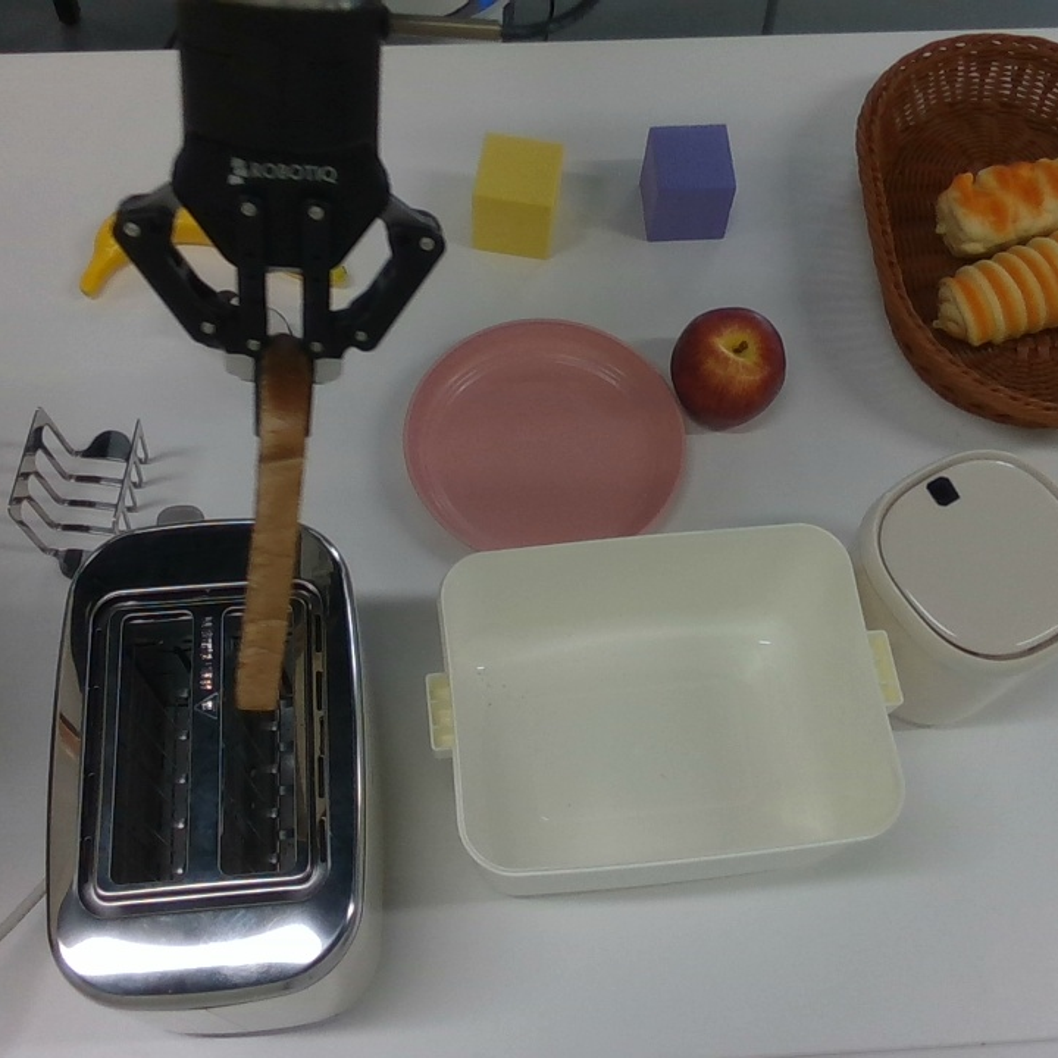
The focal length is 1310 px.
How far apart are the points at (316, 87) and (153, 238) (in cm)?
9.2
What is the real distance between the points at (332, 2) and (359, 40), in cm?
1.5
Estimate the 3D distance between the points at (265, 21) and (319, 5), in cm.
2.0
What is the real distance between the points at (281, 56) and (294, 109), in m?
0.018
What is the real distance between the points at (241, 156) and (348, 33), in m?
0.065
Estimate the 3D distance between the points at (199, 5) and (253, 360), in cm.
13.7
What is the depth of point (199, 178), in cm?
49.6
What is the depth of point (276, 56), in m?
0.453
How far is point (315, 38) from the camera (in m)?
0.453
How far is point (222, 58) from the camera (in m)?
0.456
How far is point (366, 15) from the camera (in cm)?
47.6
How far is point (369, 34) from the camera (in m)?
0.469
